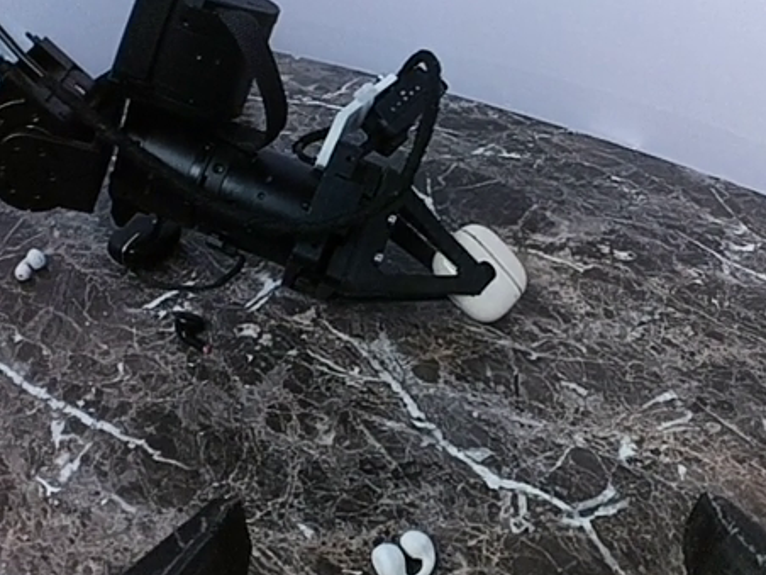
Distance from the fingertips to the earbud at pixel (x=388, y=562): 14.5 cm.
